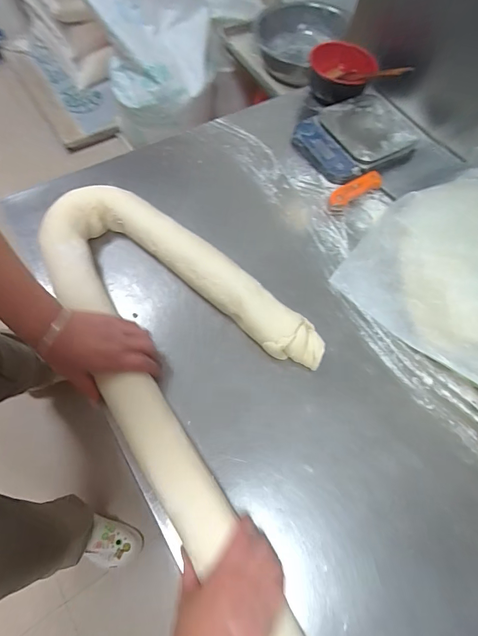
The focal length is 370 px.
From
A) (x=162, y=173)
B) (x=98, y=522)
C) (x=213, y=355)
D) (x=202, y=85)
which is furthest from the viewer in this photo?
(x=202, y=85)

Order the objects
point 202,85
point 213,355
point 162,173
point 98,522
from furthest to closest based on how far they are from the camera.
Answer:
point 202,85 → point 98,522 → point 162,173 → point 213,355

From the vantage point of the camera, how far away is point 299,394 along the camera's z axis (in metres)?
0.50

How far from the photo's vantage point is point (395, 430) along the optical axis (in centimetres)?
47.9

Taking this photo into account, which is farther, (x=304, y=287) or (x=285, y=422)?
(x=304, y=287)

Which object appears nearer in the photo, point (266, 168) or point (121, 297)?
point (121, 297)

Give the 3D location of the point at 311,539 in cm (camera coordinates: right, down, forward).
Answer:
(8.2, 25.1, 41.7)

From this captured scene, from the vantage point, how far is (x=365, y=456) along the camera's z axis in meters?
0.46

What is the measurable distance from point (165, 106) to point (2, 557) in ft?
4.18

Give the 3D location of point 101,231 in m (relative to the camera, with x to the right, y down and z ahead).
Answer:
(-0.213, -0.134, 0.570)

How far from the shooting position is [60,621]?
940 mm

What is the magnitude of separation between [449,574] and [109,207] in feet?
2.08

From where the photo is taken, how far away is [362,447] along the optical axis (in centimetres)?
46.7

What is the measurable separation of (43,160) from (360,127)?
1.63 m

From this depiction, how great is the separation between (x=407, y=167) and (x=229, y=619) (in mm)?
730

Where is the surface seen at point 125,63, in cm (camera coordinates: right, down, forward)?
(-38.9, -87.3, 126.2)

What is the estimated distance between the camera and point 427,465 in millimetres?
458

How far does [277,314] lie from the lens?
0.48m

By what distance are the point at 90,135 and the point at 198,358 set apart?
156.7cm

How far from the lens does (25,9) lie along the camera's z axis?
1864 mm

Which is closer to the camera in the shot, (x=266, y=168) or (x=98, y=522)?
(x=266, y=168)

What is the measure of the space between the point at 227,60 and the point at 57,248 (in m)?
1.21

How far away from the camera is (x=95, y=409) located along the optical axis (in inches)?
45.69
